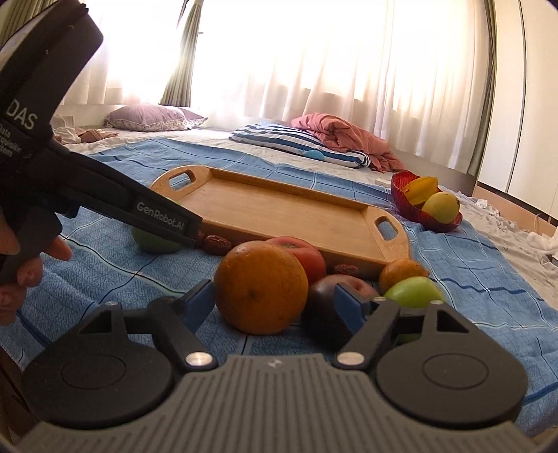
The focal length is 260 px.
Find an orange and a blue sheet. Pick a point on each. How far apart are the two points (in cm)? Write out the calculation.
Orange: pixel (260, 282), depth ≈ 15.8 cm
Blue sheet: pixel (107, 268), depth ≈ 19.3 cm
Offset in the image plane ≈ 14.0 cm
Depth offset = 19.3 − 15.8 = 3.5 cm
Distance = √(offset in the image plane² + depth offset²) = √(14.0² + 3.5²) = 14.4 cm
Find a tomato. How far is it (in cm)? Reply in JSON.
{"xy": [307, 253], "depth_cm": 22.8}
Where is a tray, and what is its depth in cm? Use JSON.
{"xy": [241, 208], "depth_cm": 38.2}
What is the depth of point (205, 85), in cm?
169.5
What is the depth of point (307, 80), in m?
1.59
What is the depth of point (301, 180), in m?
0.66
